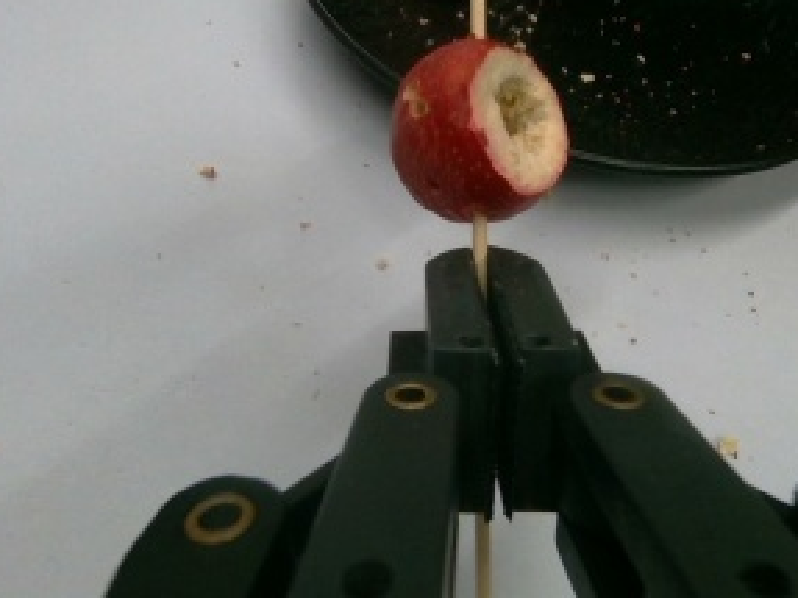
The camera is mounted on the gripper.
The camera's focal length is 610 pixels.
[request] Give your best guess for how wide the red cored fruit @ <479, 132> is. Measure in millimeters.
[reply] approx. 25 millimeters
